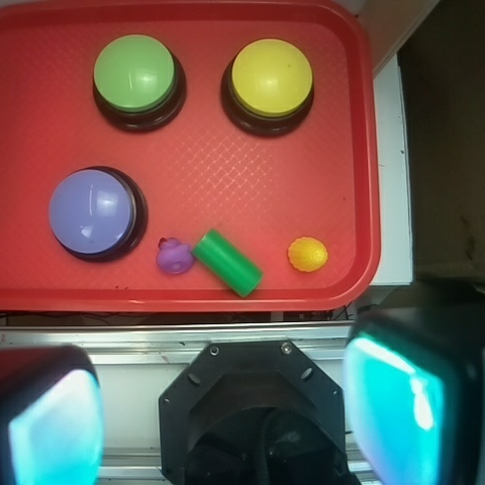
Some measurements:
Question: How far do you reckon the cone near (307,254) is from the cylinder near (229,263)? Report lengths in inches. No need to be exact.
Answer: Just about 3 in.

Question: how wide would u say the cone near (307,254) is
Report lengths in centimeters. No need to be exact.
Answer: Approximately 3 cm.

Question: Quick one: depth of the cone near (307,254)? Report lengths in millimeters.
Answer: The depth is 291 mm.

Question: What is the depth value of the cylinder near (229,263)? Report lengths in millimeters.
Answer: It's about 281 mm away.

